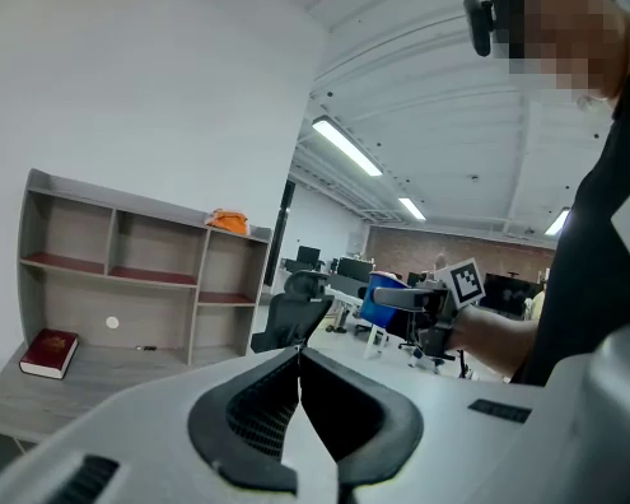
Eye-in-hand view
Q: I'd like to know which is nearer the camera: pixel (425, 311) or pixel (307, 168).
1: pixel (425, 311) 2: pixel (307, 168)
A: 1
Q: Looking at this photo, what's the depth of pixel (391, 279)? Report lengths in feet.
A: 1 foot
Q: Estimate the distance from the camera to pixel (406, 233).
1: 17 feet 2: 6 feet 3: 10 feet 4: 4 feet
A: 1
Q: Depth-wise, pixel (357, 94) or pixel (213, 84): which comes first?
1: pixel (357, 94) 2: pixel (213, 84)
A: 2
Q: distance camera pixel (365, 250)
1: 28 feet 2: 12 feet 3: 18 feet 4: 43 feet
A: 3
Q: Using depth, how far is pixel (357, 94) from pixel (425, 311)?
1: 7 feet 2: 4 feet 3: 10 feet 4: 5 feet
A: 1
